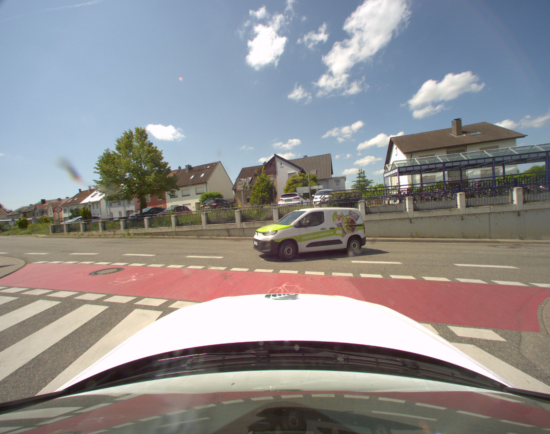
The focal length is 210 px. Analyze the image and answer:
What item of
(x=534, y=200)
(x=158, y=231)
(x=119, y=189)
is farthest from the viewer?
(x=119, y=189)

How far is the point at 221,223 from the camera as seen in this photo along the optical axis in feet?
46.6

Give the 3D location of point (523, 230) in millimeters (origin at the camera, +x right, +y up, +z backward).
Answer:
(12749, -752, -10716)

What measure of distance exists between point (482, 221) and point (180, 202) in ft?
146

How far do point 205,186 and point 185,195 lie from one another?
5.47 metres

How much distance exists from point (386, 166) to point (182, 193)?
127 feet

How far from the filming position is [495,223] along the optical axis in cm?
1093

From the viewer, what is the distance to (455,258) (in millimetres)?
7000

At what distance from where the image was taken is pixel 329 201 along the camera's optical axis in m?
12.5

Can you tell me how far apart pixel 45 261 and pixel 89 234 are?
12.3 meters

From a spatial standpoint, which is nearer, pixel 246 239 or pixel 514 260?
pixel 514 260

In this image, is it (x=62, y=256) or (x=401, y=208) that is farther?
(x=401, y=208)

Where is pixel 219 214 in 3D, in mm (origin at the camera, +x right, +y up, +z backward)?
(-4152, 74, -14406)

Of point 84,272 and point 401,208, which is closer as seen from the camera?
point 84,272

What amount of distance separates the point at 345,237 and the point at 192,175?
42.3 meters

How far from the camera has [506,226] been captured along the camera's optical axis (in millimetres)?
10833

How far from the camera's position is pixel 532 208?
414 inches

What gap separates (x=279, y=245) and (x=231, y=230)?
757cm

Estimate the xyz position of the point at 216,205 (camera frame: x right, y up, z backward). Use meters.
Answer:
(-5.32, 0.86, -17.43)

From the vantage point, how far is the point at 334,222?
25.1ft

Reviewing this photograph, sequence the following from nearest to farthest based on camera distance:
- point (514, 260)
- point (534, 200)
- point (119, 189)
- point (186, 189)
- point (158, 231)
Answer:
point (514, 260) < point (534, 200) < point (158, 231) < point (119, 189) < point (186, 189)

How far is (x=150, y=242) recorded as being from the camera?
41.9ft

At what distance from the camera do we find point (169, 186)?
60.6ft
